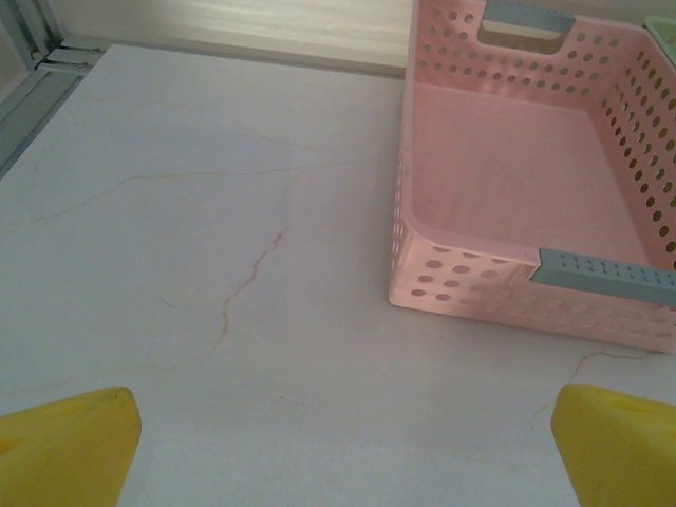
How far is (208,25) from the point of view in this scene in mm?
432

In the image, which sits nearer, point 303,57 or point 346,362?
point 346,362

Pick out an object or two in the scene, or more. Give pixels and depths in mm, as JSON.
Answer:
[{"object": "pink basket", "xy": [444, 264], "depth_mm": 212}]

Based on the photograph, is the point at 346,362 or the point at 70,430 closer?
the point at 70,430

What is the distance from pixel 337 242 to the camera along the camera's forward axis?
288 mm

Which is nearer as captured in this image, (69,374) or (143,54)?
(69,374)

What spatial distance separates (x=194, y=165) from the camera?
0.320 m

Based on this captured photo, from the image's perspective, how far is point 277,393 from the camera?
0.222m

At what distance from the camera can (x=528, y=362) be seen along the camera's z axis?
0.811 ft

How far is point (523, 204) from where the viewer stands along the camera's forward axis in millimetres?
325

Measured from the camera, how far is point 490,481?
20.6cm

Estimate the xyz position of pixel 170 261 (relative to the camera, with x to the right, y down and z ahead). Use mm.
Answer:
(-108, 5, 266)

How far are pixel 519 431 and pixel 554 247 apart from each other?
0.141 m

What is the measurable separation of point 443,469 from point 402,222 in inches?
4.98

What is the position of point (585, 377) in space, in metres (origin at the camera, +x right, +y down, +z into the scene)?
(0.147, 0.074, 0.245)

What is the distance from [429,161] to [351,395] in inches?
8.15

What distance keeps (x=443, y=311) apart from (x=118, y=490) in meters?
0.199

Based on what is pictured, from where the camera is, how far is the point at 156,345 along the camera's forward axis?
9.10 inches
